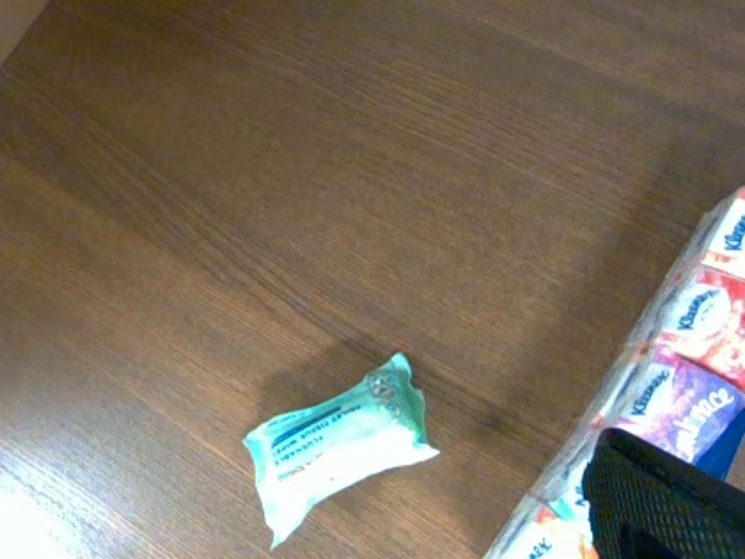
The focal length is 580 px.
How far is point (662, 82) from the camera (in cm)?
41.1
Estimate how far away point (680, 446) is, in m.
0.290
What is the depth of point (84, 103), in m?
0.501
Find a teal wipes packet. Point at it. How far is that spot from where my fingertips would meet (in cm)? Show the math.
Where the fingertips would meet: pixel (304, 464), depth ≈ 9.5 cm
Teal wipes packet: pixel (321, 446), depth ≈ 34.4 cm
Forward = object depth - fingertip depth = 34.4 - 9.5 = 24.9 cm
Right of the fingertips ≈ 0.8 cm
Down from the fingertips ≈ 7.7 cm
Total distance = √(forward² + right² + down²) = √(24.9² + 0.8² + 7.7²) = 26.1 cm
